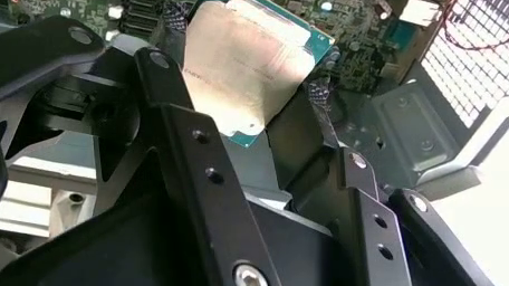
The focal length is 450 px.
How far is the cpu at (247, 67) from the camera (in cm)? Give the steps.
Actual size: about 4.2 cm
Endpoints: (186, 30), (293, 95)
Size in pixels = sqrt((293 - 186)^2 + (95 - 30)^2) = 125 px
Distance = focal length * actual size / size in pixels = 450 * 4.2 / 125 = 15.1 cm
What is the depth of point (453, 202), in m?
0.244
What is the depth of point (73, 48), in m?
0.099
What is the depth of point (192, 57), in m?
0.145
